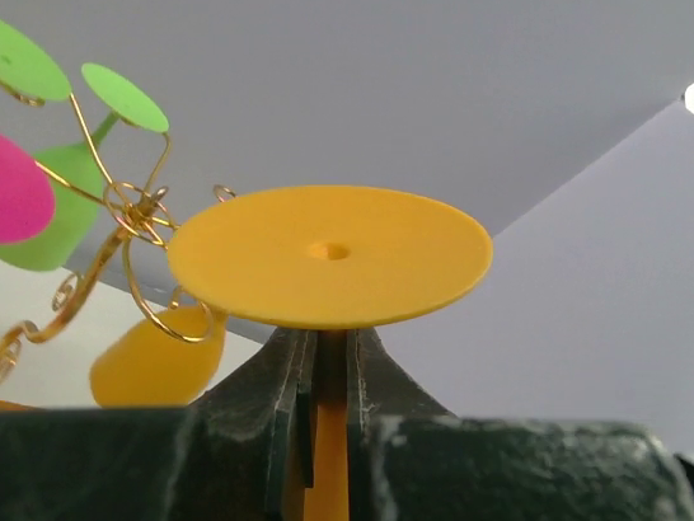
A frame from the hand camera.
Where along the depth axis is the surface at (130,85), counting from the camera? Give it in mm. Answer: 427 millimeters
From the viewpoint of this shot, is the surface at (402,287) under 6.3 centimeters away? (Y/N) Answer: N
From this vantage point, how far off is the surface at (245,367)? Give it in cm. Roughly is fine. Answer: 10 centimeters
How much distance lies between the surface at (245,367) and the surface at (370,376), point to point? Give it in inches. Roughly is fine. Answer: 1 inch
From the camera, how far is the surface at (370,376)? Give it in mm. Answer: 92 millimeters
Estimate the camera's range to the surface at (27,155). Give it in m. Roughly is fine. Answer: 0.27 meters
